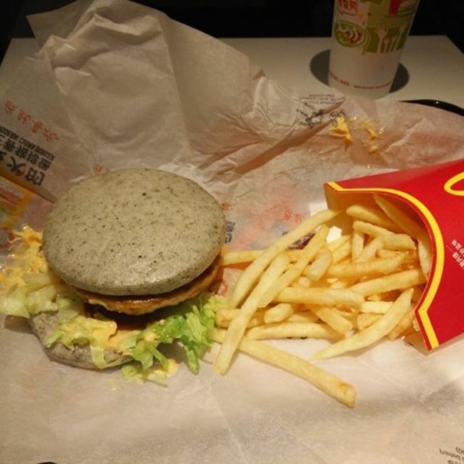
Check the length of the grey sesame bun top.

0.101m

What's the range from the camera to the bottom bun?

0.445m

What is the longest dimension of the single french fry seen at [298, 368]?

0.083m

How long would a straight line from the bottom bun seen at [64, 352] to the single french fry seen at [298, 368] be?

0.128m

